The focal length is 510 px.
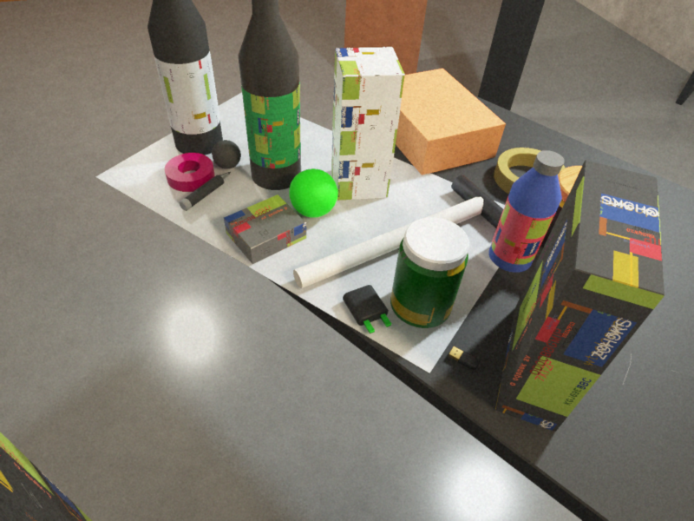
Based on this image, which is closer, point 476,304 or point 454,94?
point 476,304

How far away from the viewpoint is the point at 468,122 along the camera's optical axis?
30.98 inches

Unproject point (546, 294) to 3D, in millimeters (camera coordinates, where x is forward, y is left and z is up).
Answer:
(446, -174, -30)

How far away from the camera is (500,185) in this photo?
2.559 ft

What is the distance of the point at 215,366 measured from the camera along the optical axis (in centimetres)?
157.7

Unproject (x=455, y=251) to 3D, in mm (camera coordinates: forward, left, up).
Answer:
(521, -111, 9)

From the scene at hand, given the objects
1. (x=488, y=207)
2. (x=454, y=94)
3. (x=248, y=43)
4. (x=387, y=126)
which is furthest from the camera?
(x=454, y=94)

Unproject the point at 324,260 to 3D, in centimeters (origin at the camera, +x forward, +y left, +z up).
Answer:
(62.7, 2.8, 0.1)

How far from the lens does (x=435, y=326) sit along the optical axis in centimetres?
59.7

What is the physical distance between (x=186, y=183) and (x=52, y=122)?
2.141 m

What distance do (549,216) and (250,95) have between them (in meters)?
0.397

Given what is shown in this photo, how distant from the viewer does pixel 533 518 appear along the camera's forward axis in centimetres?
131.9

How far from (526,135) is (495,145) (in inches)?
4.27

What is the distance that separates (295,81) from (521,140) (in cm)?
43.1

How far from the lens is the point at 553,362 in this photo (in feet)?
1.461

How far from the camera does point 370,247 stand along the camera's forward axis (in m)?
0.647

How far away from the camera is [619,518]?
462 mm

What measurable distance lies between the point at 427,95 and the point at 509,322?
42.0 centimetres

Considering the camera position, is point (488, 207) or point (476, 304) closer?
point (476, 304)

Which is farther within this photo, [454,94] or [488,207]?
[454,94]

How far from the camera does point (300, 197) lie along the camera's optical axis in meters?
0.672

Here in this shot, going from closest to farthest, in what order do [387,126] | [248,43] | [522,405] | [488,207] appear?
[522,405] < [248,43] < [387,126] < [488,207]

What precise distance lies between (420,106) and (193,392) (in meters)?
1.108
